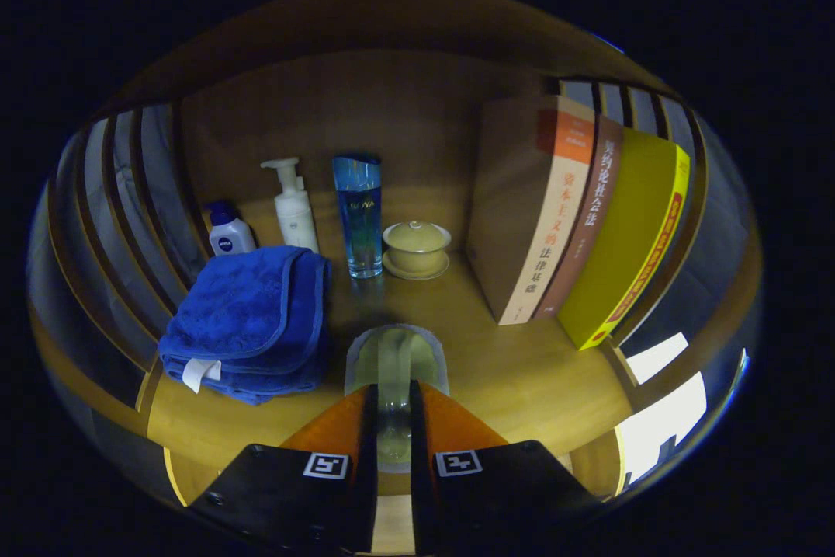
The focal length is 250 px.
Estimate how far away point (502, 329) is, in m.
0.270
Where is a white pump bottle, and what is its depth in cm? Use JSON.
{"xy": [292, 202], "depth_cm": 27.9}
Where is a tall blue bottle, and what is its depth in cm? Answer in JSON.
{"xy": [354, 167], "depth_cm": 23.2}
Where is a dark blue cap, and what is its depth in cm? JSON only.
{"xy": [223, 212], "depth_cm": 27.2}
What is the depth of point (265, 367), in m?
0.180
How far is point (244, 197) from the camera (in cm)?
29.4
